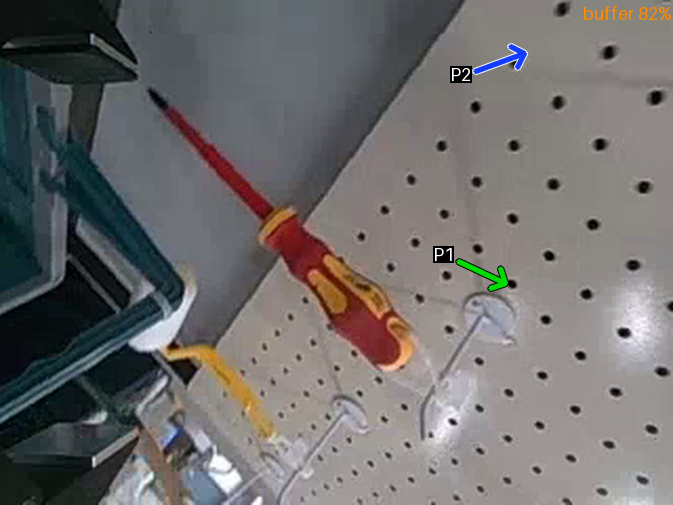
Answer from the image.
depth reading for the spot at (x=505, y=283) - 26.6 cm
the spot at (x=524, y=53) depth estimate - 21.3 cm
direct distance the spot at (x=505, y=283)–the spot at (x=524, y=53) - 12.6 cm
